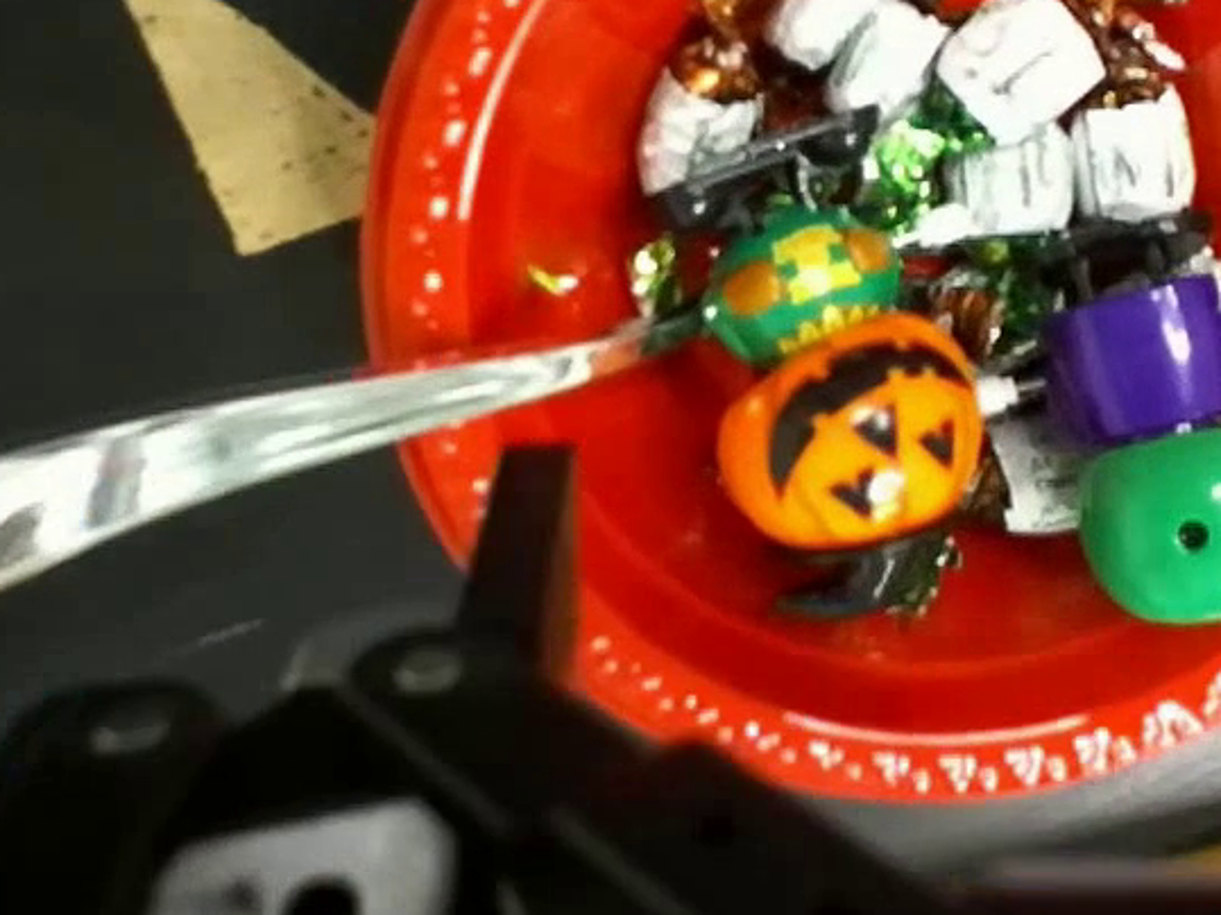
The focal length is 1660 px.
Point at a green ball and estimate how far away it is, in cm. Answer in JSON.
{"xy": [1183, 494], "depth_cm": 25.0}
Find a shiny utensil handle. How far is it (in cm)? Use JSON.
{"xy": [26, 506], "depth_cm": 17.4}
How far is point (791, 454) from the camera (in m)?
0.242
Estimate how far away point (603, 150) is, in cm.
25.9
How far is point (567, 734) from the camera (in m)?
0.106
